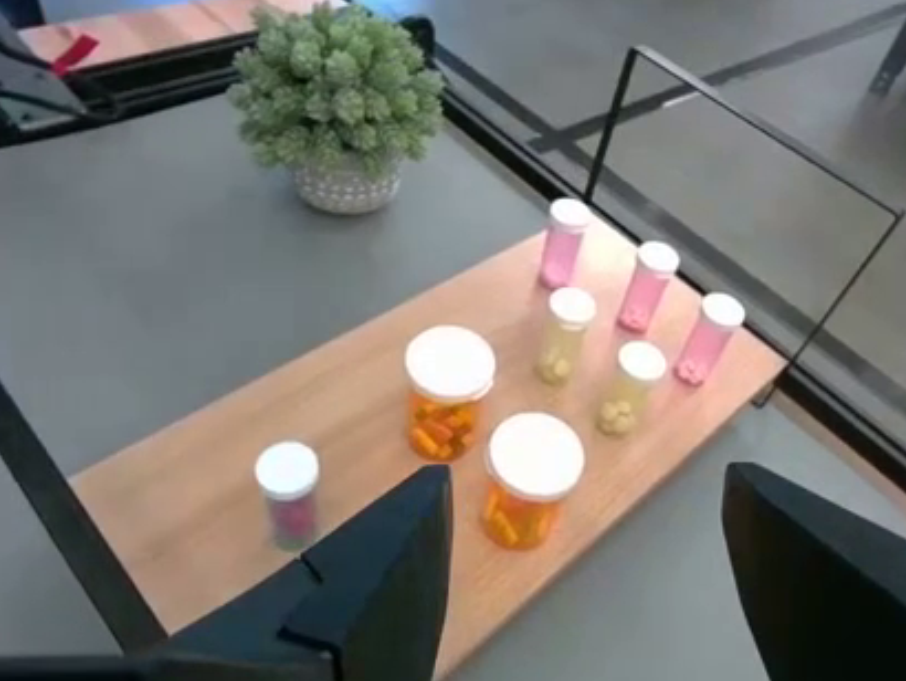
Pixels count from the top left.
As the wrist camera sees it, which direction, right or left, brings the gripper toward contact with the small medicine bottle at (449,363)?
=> left
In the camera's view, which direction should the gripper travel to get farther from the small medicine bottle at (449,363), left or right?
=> right
